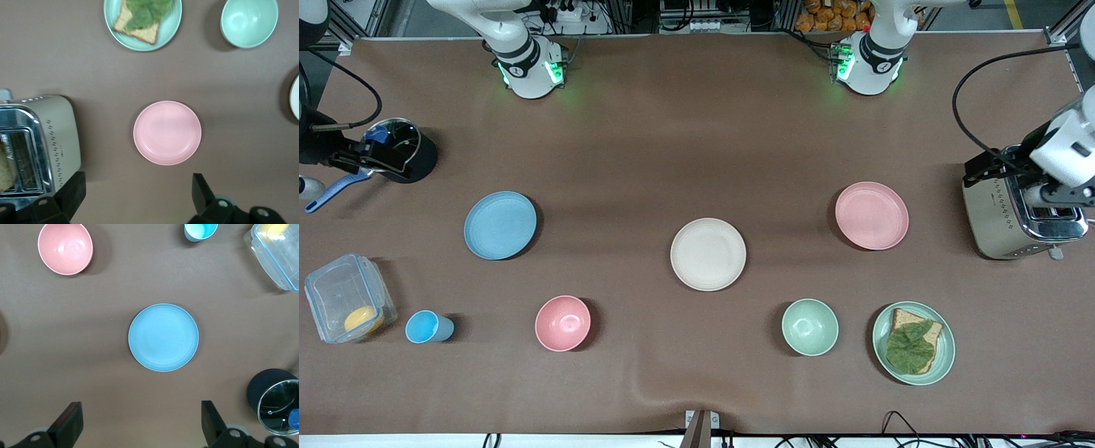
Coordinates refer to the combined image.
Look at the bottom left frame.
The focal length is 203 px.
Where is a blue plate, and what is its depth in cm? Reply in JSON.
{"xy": [164, 337], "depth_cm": 59.3}
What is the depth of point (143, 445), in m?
0.674
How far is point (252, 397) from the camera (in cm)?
58.9
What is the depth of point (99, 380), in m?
0.629
